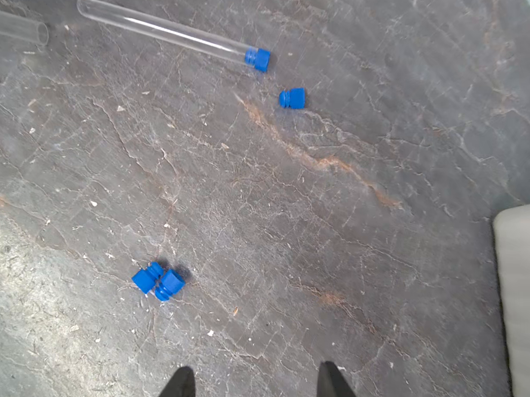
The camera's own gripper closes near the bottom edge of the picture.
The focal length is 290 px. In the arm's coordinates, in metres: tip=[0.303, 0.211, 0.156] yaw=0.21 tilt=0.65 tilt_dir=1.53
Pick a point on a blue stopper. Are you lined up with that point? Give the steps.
Blue stopper: pixel (171, 284)
Spot straight below the gripper: (221, 322)
Error right in the picture ≈ -0.040 m
Error up in the picture ≈ 0.029 m
Picture right, in the arm's axes = (cos(yaw), sin(yaw)) = (cos(0.21), sin(0.21)) = (0.978, 0.208)
Picture up, in the arm's axes = (-sin(yaw), cos(yaw)) = (-0.208, 0.978)
Move = error right × picture right + error up × picture up = -0.040 × (0.978, 0.208) + 0.029 × (-0.208, 0.978) = (-0.045, 0.020) m
New position = tip + move = (0.303, 0.211) + (-0.045, 0.020) = (0.258, 0.231) m
Length of the move = √((-0.045)² + 0.020²) = 0.049 m
Lined up (within 0.02 m)? 0.049 ≥ 0.02, so no
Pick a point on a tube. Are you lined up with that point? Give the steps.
Tube: pixel (182, 35)
Spot straight below the gripper: (221, 322)
Error right in the picture ≈ -0.041 m
Error up in the picture ≈ 0.230 m
Picture right, in the arm's axes = (cos(yaw), sin(yaw)) = (cos(0.21), sin(0.21)) = (0.978, 0.208)
Picture up, in the arm's axes = (-sin(yaw), cos(yaw)) = (-0.208, 0.978)
Move = error right × picture right + error up × picture up = -0.041 × (0.978, 0.208) + 0.230 × (-0.208, 0.978) = (-0.088, 0.216) m
New position = tip + move = (0.303, 0.211) + (-0.088, 0.216) = (0.215, 0.427) m
Length of the move = √((-0.088)² + 0.216²) = 0.233 m
Lined up (within 0.02 m)? 0.233 ≥ 0.02, so no
